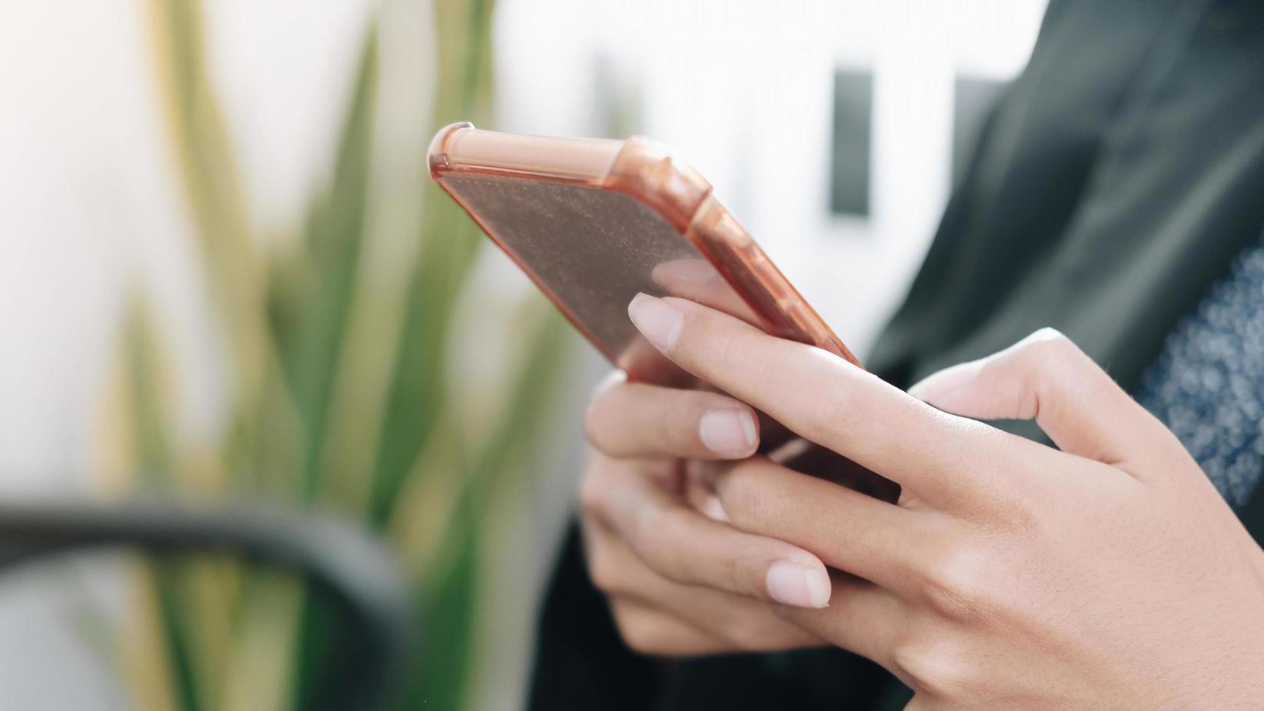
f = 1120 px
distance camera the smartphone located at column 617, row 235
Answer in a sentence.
In this image, the depth of the smartphone located at column 617, row 235 is roughly 0.246 m.
